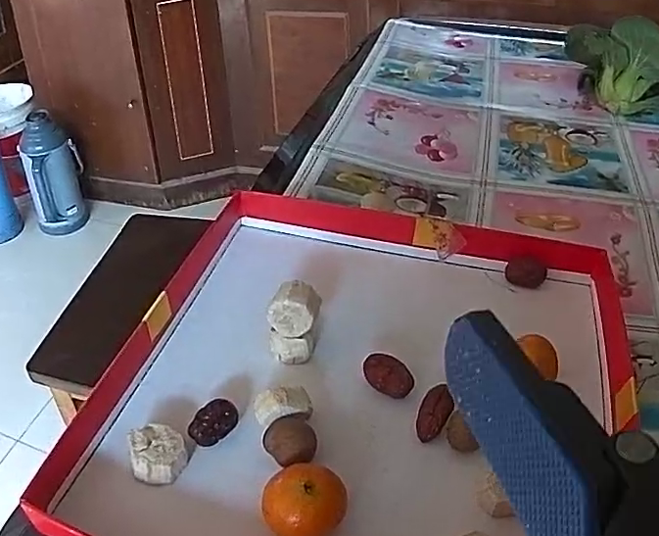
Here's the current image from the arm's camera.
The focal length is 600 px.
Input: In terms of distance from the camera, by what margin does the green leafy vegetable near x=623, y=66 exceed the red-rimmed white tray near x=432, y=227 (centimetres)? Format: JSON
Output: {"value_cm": 16.7}
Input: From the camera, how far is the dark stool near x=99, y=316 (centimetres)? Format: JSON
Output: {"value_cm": 72.9}
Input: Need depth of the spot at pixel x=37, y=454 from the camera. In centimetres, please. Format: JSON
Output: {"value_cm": 109.0}
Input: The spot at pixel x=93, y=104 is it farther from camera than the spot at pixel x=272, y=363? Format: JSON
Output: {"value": true}
